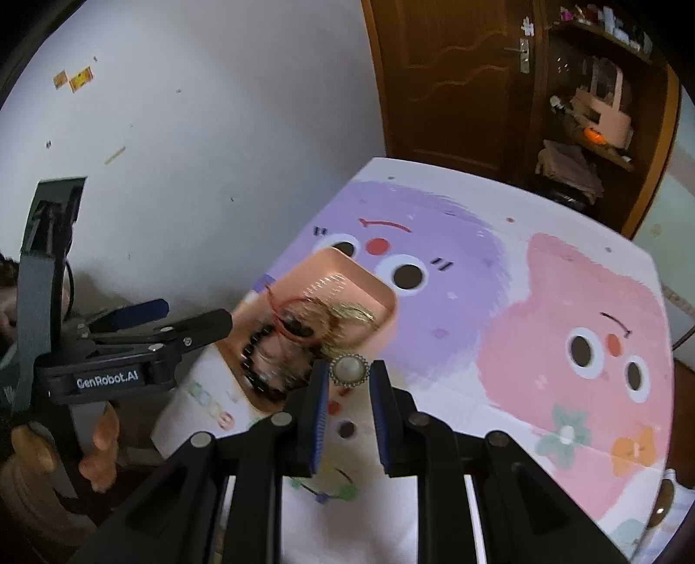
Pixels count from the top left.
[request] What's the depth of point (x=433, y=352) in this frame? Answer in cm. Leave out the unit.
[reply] 26.3
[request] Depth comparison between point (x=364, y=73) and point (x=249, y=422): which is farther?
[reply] point (x=364, y=73)
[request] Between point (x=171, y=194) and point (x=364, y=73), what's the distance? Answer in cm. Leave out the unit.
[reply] 114.4
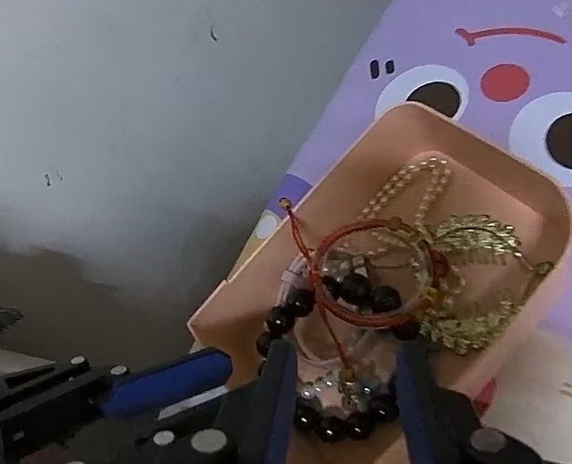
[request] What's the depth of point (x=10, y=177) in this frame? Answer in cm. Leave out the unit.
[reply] 59.1
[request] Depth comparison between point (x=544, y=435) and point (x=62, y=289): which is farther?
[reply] point (x=62, y=289)
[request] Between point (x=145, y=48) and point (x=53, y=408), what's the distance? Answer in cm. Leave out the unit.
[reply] 65.6
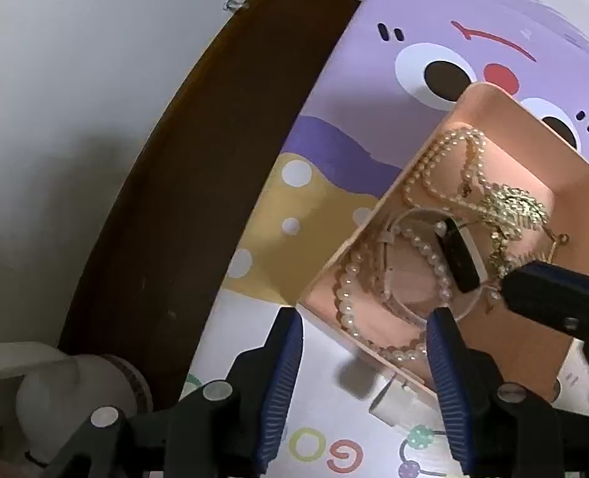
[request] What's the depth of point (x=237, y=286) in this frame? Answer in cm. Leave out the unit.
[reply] 21.4
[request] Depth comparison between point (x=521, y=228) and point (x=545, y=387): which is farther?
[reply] point (x=521, y=228)
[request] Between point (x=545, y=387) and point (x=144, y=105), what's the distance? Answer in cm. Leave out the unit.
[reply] 89.9
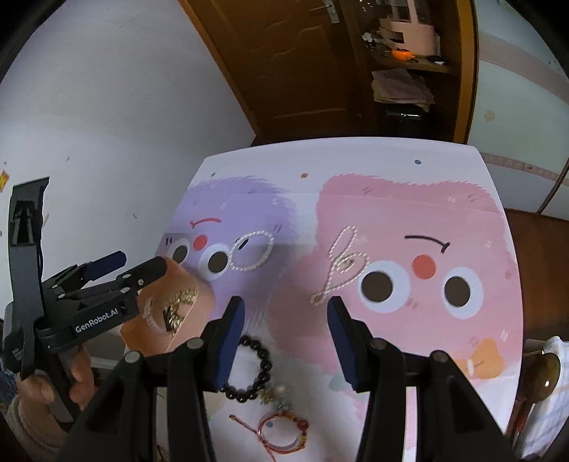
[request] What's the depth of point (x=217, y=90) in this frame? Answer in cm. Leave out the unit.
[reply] 117.2
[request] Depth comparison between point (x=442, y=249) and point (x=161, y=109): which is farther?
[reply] point (x=161, y=109)
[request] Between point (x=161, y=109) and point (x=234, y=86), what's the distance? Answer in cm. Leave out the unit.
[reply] 66.2
